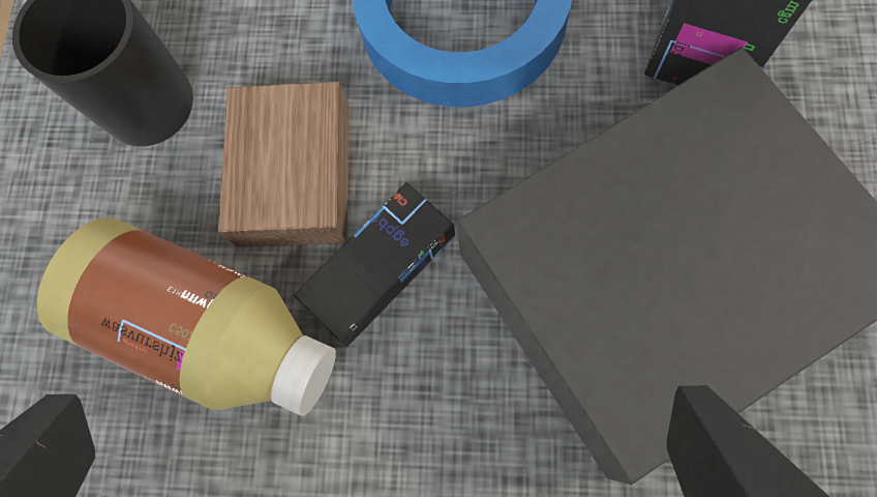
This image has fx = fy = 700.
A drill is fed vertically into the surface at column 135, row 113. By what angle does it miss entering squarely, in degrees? 88 degrees
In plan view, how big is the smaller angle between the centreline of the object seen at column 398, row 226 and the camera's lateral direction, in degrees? 46 degrees
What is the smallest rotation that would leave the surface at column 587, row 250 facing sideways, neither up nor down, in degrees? 90 degrees
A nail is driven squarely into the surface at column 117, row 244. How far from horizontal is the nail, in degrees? 53 degrees
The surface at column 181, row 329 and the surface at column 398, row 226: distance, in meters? 0.10 meters
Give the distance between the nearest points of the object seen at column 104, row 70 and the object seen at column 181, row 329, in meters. 0.05 meters
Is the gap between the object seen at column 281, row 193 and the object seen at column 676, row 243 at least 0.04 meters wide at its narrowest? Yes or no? Yes
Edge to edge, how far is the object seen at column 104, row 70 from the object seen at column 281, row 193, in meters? 0.03 meters
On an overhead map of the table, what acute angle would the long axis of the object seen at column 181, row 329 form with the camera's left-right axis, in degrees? 24 degrees
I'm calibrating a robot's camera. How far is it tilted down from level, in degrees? 74 degrees
